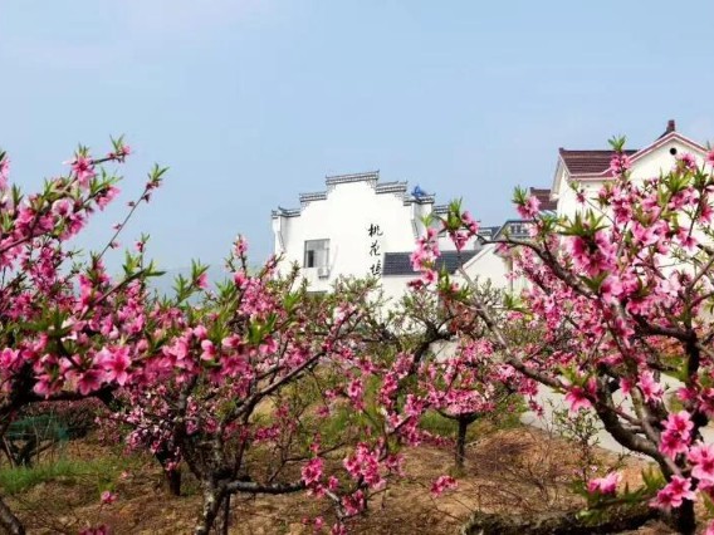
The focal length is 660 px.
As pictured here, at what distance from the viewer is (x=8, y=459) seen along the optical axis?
1315cm

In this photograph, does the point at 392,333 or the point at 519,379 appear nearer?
the point at 519,379

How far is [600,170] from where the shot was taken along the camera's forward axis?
27905 millimetres

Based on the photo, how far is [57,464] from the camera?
10862mm

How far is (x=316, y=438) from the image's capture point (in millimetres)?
7096

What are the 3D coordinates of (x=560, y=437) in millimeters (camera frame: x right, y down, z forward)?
(3609, 3032, 11781)

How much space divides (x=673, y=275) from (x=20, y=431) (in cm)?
1390

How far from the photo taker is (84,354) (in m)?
3.01

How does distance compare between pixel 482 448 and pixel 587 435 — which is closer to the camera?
pixel 587 435

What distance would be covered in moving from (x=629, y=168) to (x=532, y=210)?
91.4 inches

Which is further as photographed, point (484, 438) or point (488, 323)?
point (484, 438)

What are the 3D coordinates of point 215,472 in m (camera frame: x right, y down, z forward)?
(-1.05, 1.52, 4.85)

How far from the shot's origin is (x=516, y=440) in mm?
12210

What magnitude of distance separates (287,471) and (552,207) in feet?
88.9

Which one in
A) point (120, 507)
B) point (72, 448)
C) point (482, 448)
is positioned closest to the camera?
point (120, 507)

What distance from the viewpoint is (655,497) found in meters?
2.93

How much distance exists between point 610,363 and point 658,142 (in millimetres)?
24286

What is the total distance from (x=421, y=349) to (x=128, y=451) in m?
4.97

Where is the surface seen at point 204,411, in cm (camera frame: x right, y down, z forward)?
(-147, 138, 627)

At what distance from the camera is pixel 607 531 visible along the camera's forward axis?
542 centimetres

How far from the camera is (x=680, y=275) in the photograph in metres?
5.70

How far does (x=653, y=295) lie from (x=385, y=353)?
8170 millimetres

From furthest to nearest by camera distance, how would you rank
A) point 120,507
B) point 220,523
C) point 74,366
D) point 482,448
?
point 482,448 > point 120,507 > point 220,523 > point 74,366
